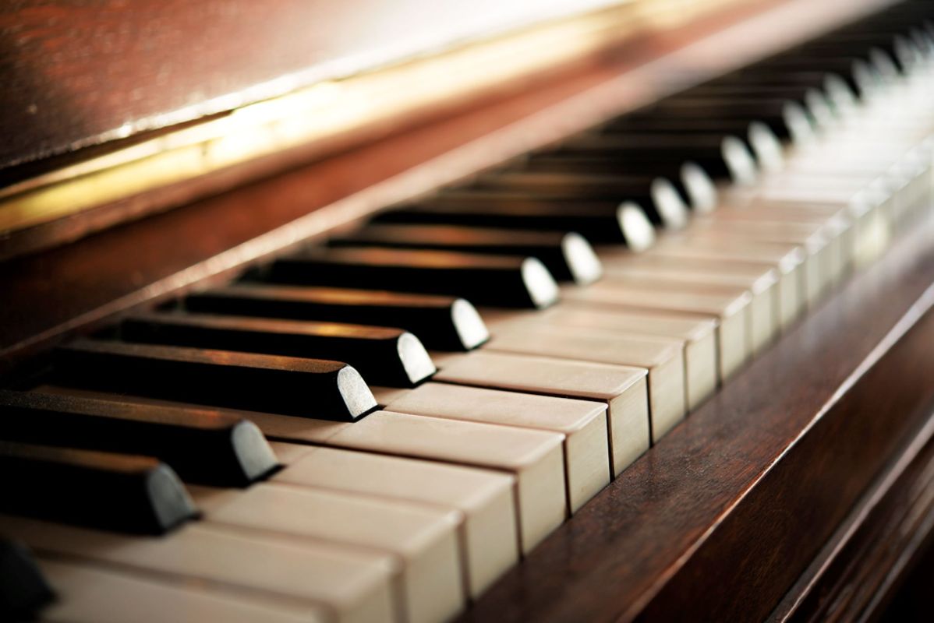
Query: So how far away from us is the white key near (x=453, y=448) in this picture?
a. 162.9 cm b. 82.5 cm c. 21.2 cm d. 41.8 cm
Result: d. 41.8 cm
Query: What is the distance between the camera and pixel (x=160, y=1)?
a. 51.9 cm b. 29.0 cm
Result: a. 51.9 cm
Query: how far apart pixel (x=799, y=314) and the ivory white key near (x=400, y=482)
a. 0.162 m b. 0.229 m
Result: b. 0.229 m
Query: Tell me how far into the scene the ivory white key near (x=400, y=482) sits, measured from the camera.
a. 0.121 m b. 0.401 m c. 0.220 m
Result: b. 0.401 m
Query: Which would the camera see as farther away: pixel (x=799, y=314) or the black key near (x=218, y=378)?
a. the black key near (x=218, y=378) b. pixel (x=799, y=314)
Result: b. pixel (x=799, y=314)
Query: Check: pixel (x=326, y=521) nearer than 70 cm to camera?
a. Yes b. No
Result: a. Yes
